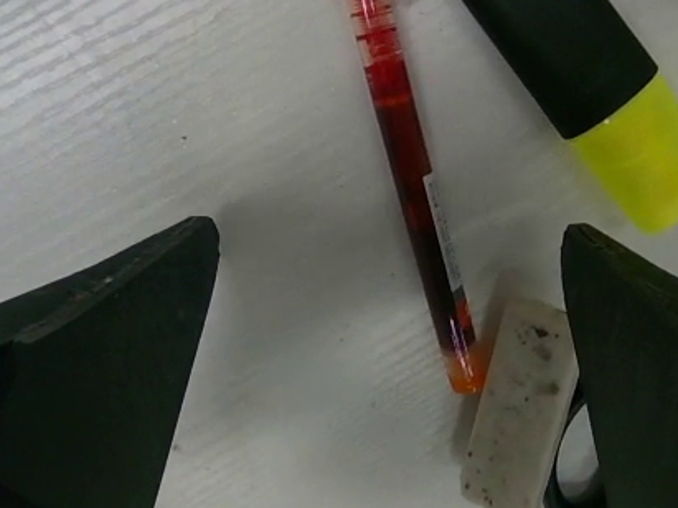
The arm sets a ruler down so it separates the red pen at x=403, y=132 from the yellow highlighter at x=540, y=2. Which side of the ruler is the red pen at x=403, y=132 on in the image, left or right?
Left
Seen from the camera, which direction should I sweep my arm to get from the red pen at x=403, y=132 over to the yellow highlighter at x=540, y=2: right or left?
Right
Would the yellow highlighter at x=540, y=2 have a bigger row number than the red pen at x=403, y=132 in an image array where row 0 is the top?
No
